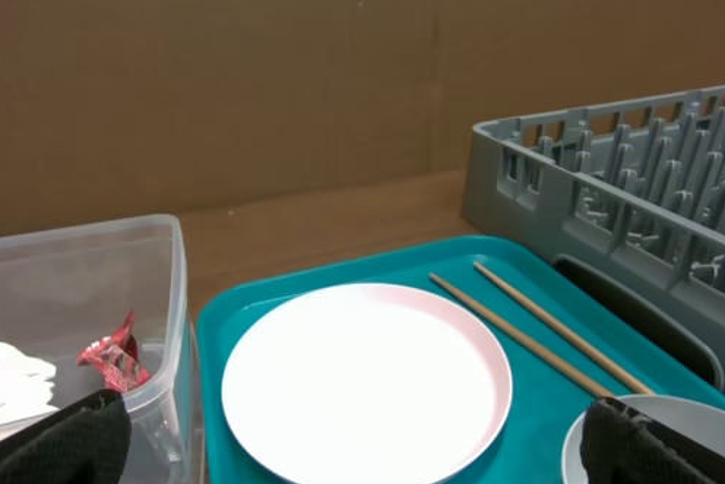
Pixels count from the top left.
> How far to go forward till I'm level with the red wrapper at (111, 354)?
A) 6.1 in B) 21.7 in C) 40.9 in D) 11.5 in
A
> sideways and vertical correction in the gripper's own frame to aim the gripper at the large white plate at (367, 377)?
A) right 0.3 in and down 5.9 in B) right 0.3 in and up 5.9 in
A
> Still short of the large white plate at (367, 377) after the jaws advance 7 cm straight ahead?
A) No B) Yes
B
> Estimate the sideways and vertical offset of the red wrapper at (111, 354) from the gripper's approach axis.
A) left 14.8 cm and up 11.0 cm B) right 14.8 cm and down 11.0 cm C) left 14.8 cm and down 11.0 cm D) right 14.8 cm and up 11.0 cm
C
